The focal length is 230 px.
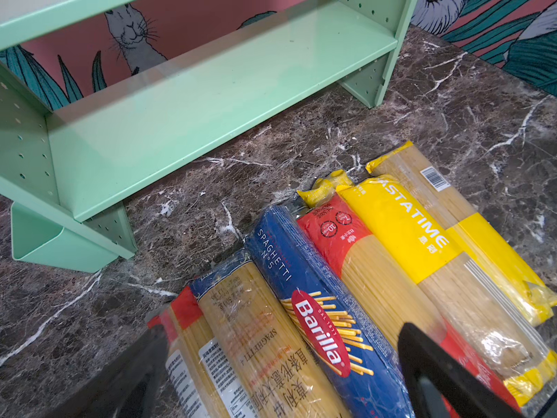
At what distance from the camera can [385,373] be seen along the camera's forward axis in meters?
0.205

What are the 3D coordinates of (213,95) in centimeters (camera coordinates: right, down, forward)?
(-9.0, -14.8, 32.4)

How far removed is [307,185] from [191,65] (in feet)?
0.830

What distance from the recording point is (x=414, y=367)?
3.38 inches

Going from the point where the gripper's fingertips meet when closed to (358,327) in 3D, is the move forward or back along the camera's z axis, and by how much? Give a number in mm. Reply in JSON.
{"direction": "forward", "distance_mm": 128}

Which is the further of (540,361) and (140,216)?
(140,216)

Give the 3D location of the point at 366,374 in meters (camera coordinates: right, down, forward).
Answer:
(0.077, 0.135, 0.209)

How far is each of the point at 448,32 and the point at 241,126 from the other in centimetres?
65.9

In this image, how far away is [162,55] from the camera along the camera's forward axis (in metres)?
0.494

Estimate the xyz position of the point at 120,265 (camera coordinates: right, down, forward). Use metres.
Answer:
(-0.239, 0.080, 0.363)

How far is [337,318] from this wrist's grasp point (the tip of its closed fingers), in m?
0.156

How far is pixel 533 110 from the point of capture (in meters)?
0.421

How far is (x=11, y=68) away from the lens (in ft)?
1.262

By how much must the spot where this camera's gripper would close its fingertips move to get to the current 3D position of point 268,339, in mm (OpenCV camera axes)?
(-11, 77, 152)

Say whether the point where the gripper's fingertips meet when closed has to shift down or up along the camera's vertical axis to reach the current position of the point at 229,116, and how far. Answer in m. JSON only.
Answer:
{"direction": "up", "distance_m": 0.161}

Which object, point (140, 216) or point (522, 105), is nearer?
point (140, 216)

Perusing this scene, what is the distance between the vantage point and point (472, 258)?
28.3 cm

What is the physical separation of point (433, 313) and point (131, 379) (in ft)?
0.866

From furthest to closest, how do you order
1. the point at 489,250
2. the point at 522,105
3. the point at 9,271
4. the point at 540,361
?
the point at 522,105 → the point at 9,271 → the point at 489,250 → the point at 540,361

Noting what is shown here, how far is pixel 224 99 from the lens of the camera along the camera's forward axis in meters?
0.319

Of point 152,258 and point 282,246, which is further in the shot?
point 152,258

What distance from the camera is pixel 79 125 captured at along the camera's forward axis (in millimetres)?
320

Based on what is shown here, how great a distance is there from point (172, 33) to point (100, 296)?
18.75 inches

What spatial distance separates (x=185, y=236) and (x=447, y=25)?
783 millimetres

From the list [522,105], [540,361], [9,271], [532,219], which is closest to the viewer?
[540,361]

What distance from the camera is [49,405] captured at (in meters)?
0.292

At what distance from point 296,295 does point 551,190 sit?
424 millimetres
